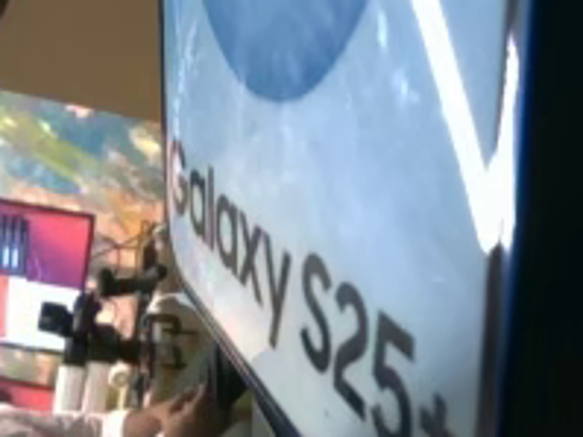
front-most of the surface at 71,344, the surface at 376,400	The surface at 376,400.
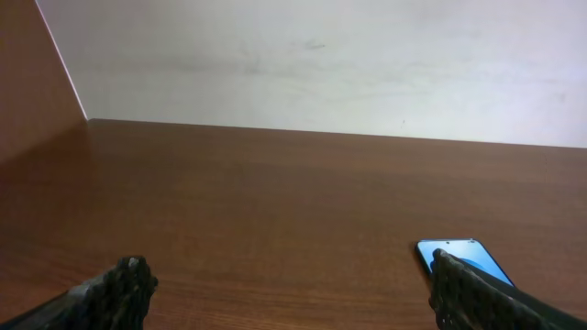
front-most of the surface at 291,290, the surface at 361,159	The surface at 291,290.
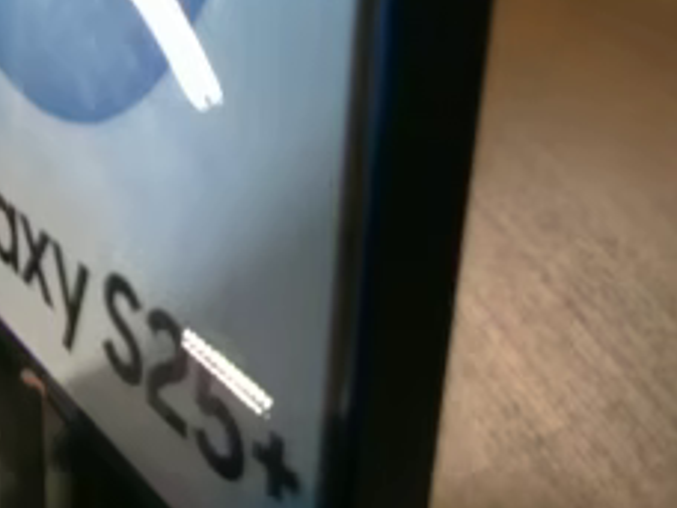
front-most of the surface at 105,135, the surface at 521,331	The surface at 105,135.
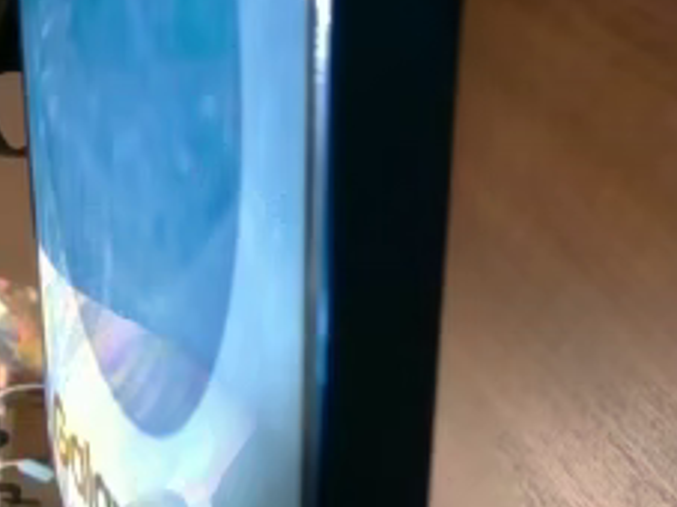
front-most of the surface at 257,499, the surface at 562,82	The surface at 257,499.
